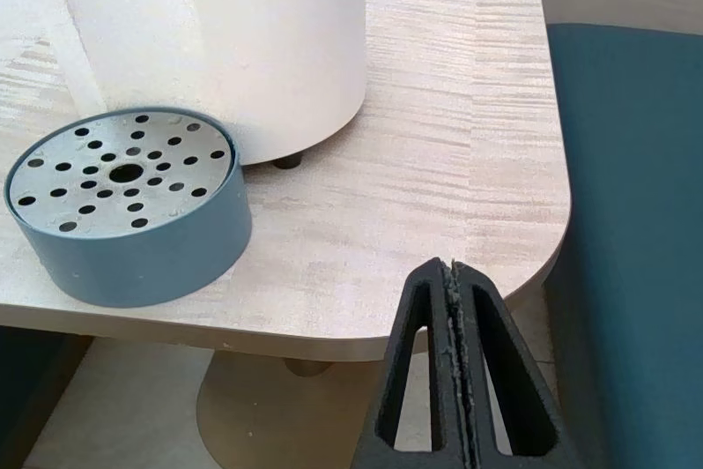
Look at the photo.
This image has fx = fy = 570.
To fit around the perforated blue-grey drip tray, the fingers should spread 10.9 centimeters.
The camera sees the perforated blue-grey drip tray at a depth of 30.0 centimeters.
